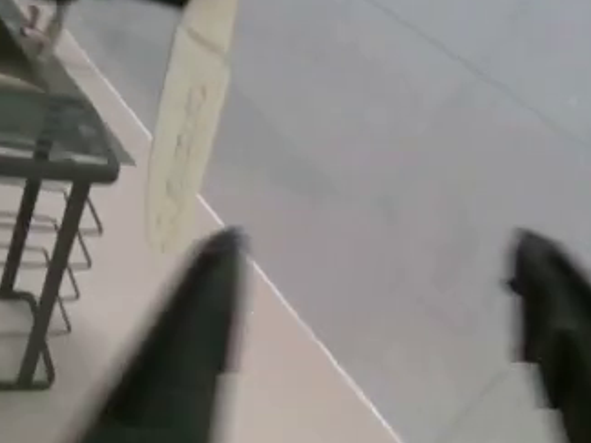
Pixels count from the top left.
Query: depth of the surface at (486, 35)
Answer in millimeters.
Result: 657 mm or so.
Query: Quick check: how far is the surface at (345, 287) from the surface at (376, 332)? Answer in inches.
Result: approx 3 in
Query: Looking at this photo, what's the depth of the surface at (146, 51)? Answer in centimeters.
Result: About 107 cm.
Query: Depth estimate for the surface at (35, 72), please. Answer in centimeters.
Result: Depth: 111 cm.
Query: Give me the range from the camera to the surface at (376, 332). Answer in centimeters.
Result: 74 cm or so.
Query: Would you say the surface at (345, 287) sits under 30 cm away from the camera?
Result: no
